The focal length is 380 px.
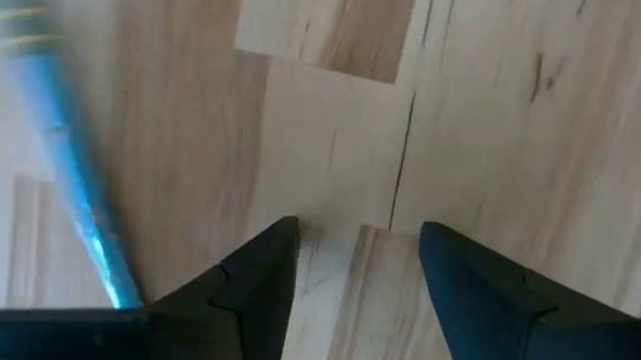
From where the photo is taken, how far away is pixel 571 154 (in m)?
0.085

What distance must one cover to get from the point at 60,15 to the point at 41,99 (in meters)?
0.020

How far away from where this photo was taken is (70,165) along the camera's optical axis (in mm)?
94

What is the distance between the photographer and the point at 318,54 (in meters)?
0.084

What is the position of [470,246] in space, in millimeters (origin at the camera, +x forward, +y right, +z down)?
(83, 33, 15)

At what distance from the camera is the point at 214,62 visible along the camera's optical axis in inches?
3.41

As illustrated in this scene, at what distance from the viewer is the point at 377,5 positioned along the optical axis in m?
0.081

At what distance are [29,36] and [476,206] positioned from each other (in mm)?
112

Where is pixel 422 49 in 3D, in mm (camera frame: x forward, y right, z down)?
(83, 23, -29)

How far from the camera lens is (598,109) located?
0.271 feet

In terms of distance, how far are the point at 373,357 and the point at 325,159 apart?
0.055 m

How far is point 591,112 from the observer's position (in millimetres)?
83

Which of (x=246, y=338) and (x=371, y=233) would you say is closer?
(x=246, y=338)

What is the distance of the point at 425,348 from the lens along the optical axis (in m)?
0.100

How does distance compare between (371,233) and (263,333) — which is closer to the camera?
(263,333)

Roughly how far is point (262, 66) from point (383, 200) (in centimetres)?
4.2
